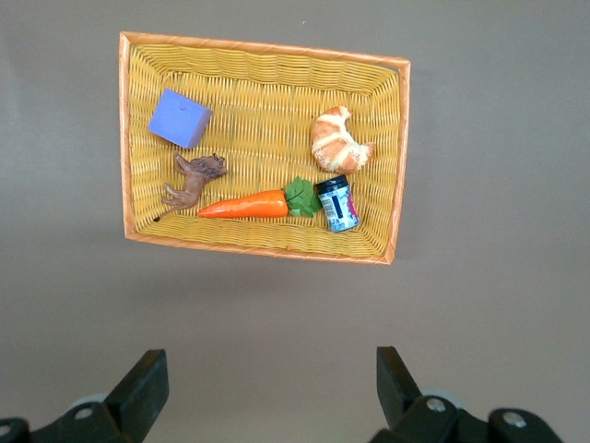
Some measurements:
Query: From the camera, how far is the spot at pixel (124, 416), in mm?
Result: That's 113 mm.
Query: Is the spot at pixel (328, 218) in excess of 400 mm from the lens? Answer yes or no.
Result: yes
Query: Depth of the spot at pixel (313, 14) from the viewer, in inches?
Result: It's 20.7 in away.
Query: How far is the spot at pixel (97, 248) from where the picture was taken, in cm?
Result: It's about 57.8 cm away.
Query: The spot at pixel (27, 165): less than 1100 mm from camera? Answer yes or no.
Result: yes
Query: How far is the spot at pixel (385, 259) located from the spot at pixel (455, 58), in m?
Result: 0.321 m
